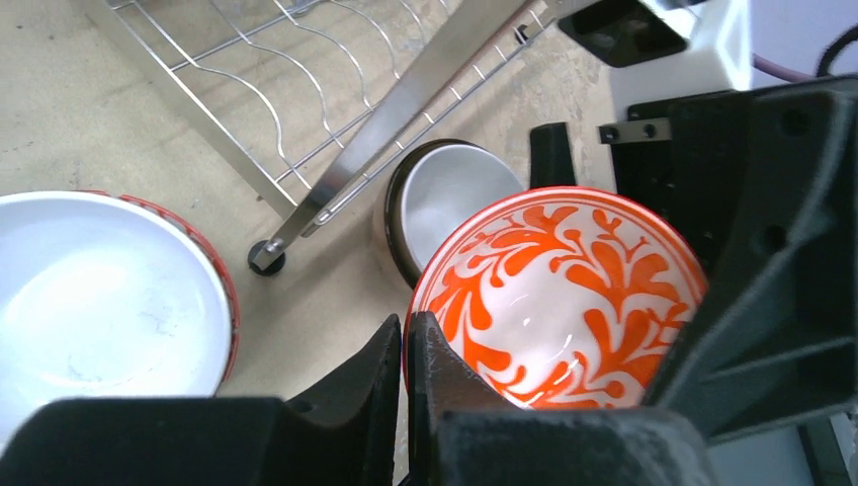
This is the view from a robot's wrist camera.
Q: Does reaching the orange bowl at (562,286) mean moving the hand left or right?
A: right
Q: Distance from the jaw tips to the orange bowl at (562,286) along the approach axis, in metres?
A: 0.020 m
